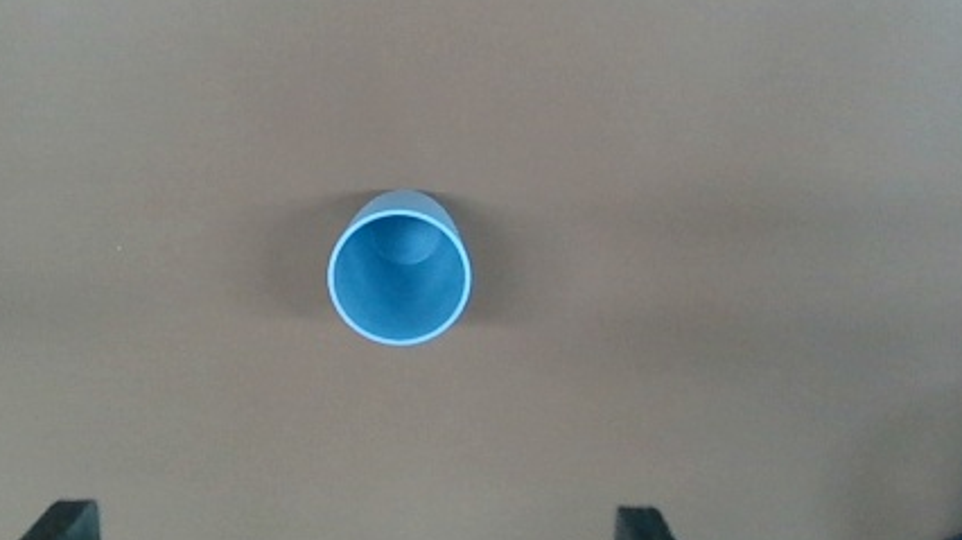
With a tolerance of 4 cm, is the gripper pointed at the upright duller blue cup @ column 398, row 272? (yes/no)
yes
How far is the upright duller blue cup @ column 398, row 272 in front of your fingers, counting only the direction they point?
About 41 cm along the axis.
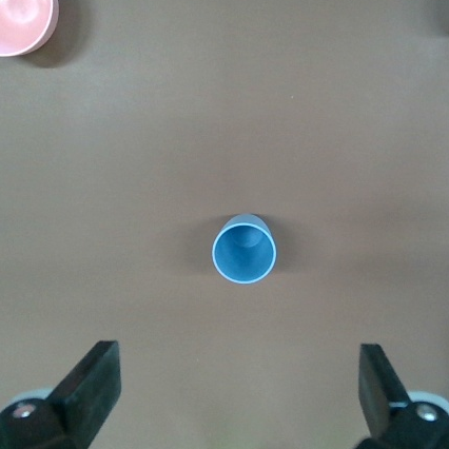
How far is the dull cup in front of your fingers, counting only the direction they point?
About 43 cm along the axis.
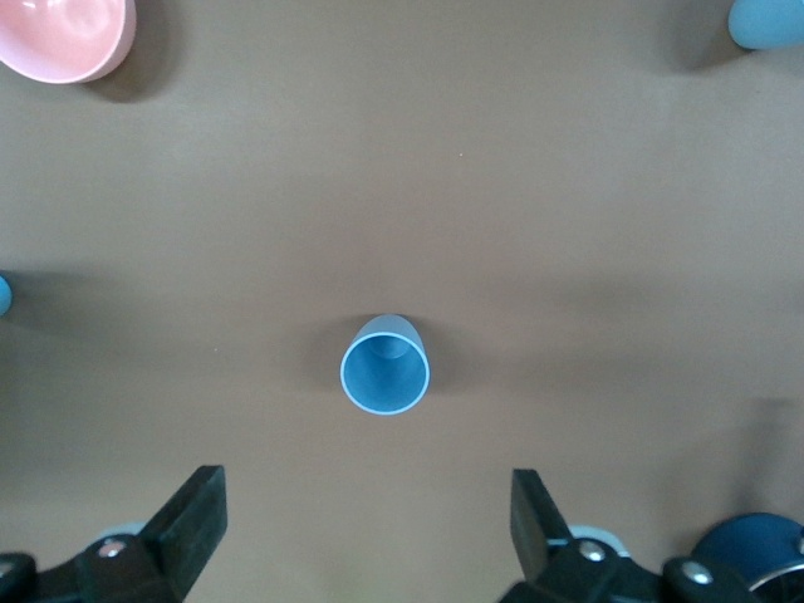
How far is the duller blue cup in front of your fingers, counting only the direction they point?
About 35 cm along the axis.
